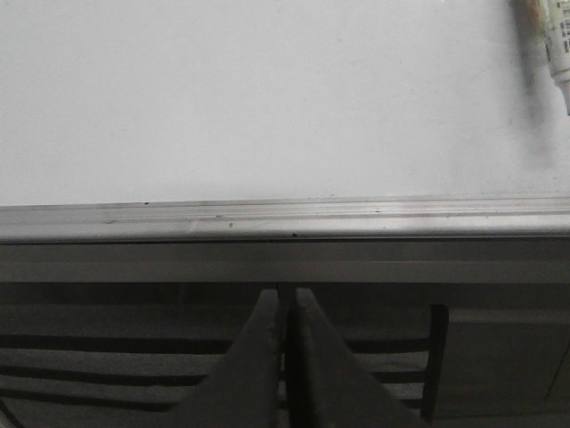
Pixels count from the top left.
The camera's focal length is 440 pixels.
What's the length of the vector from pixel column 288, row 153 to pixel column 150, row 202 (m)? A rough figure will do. About 0.08 m.
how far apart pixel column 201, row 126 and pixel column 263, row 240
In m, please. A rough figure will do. About 0.07 m.
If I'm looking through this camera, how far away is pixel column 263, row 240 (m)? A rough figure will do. About 0.22 m.
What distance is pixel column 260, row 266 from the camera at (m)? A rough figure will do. About 0.22 m.
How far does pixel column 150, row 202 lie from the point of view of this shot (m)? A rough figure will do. About 0.24 m.
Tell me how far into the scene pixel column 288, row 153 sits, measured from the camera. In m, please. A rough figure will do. About 0.22 m.
